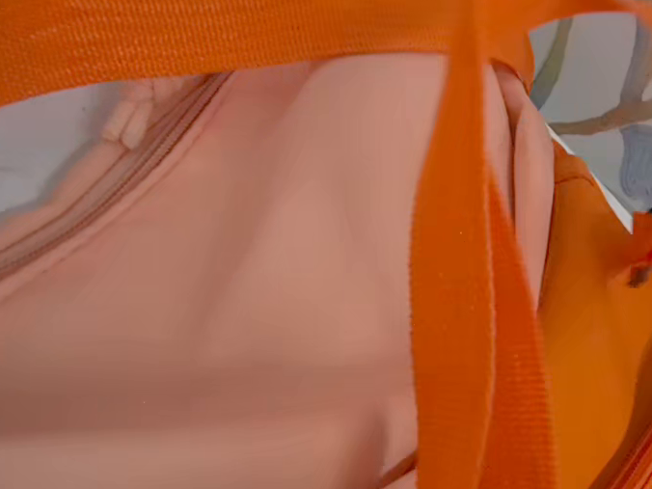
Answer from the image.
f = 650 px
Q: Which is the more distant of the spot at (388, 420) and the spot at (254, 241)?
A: the spot at (254, 241)
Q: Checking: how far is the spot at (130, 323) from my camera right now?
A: 17.0 centimeters
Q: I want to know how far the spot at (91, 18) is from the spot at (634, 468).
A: 19.5 centimeters
